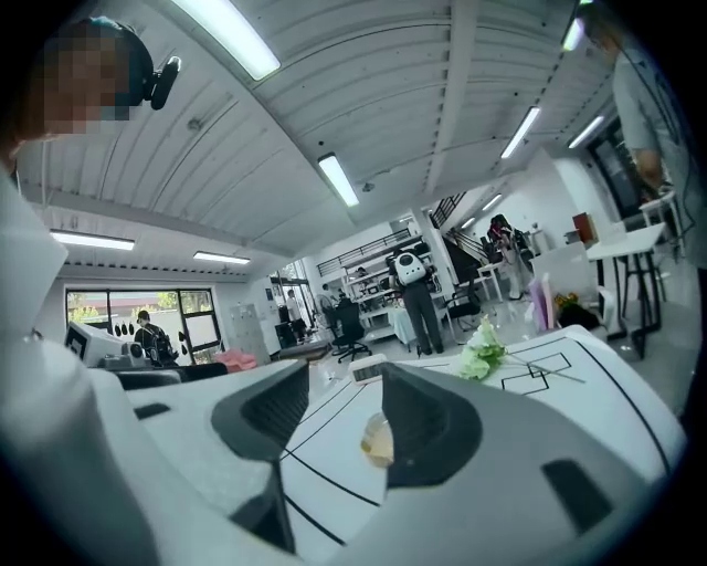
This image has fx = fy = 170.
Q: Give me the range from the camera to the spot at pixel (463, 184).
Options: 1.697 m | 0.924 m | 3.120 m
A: 3.120 m
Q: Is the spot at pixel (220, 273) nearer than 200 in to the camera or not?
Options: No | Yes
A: Yes
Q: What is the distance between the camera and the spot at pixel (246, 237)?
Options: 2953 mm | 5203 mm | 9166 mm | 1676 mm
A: 2953 mm
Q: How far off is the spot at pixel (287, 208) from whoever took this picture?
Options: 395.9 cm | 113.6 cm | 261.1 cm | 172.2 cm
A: 261.1 cm
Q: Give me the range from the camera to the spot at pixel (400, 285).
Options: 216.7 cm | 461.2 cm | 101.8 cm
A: 216.7 cm
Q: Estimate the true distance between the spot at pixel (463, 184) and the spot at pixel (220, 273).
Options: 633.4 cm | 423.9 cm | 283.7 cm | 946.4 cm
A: 633.4 cm
